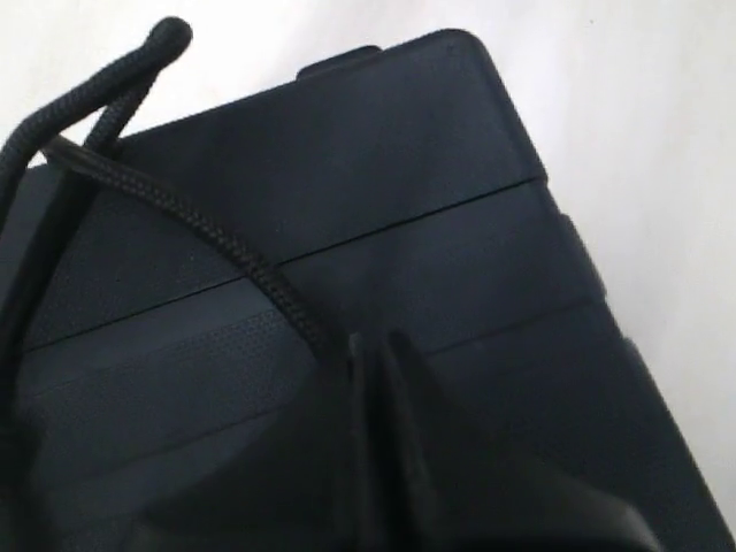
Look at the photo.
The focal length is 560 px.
In this image, the depth of the point at 452,436 is roughly 8 cm.
Seen from the camera, the point at 598,104 lies at a depth of 22 cm.
Of the point at 50,23 and the point at 239,308, the one sitting further away is the point at 50,23.
